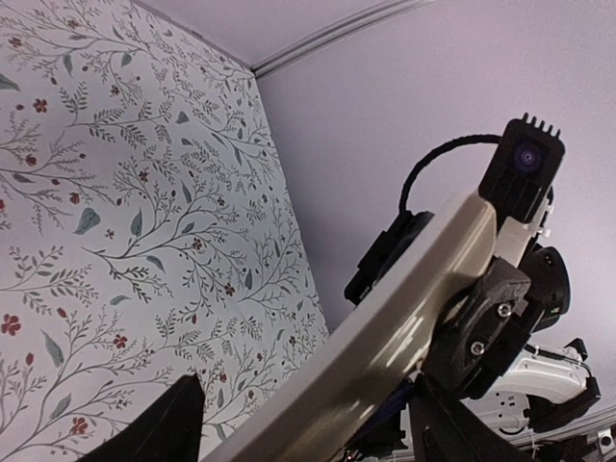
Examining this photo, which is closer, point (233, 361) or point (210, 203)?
point (233, 361)

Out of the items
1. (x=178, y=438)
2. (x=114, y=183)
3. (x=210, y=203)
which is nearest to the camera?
(x=178, y=438)

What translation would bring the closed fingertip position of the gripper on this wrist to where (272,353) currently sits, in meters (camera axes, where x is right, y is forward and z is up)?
(-0.048, 0.366, -0.136)

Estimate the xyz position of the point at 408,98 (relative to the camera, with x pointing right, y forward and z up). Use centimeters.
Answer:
(21.7, 63.3, 26.8)

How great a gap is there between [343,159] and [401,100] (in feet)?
0.593

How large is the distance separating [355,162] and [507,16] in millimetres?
495

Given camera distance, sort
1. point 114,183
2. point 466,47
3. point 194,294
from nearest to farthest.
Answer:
1. point 114,183
2. point 194,294
3. point 466,47

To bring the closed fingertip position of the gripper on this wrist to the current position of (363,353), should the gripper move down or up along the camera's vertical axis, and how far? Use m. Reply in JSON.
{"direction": "up", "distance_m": 0.022}

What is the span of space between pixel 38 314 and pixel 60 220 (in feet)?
0.276

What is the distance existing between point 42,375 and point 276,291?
14.97 inches

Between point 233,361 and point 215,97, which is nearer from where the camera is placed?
point 233,361

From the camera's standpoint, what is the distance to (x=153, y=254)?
0.323 meters

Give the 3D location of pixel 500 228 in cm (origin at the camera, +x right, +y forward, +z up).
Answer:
(10.6, 15.7, -0.1)

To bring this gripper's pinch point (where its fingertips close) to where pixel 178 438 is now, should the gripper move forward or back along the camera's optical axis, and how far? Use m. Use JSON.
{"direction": "back", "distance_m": 0.020}

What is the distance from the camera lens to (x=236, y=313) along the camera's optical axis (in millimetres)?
417

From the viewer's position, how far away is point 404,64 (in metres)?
0.632

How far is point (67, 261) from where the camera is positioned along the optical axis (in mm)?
231

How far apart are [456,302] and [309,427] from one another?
0.055 meters

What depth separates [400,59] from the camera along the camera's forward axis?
2.078 feet

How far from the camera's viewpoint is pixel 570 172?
1.652ft

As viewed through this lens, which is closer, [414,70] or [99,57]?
[99,57]

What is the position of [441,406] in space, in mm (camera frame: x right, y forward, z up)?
(35, 72, -47)

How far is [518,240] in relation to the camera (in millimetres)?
157

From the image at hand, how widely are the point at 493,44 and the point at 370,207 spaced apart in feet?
1.496

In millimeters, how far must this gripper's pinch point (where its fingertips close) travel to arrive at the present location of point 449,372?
61

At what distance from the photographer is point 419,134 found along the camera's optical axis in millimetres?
629

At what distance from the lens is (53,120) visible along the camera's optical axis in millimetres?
241
